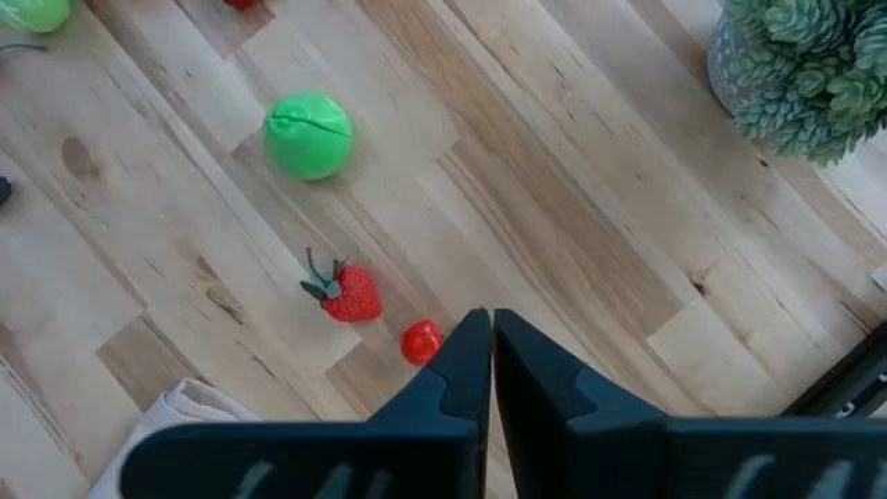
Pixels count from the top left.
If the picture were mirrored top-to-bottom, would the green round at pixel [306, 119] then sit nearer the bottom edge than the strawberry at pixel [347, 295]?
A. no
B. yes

B

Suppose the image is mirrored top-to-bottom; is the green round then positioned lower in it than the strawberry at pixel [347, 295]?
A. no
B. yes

B

